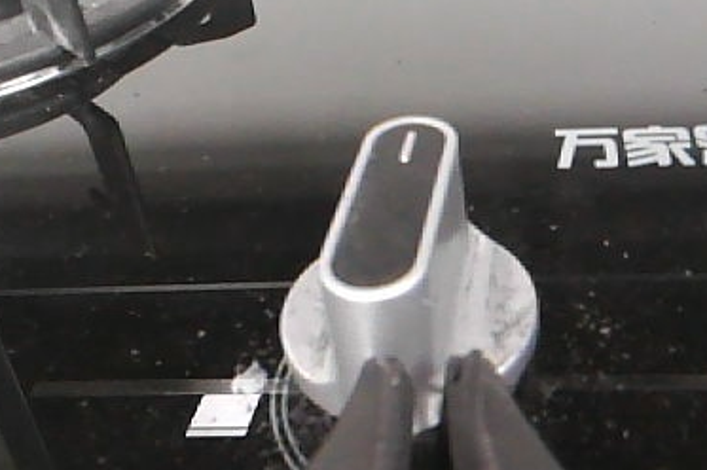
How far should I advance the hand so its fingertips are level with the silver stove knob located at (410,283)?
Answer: Something like 0.020 meters.
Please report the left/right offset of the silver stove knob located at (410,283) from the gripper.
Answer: Best guess: 0.002 meters to the left.
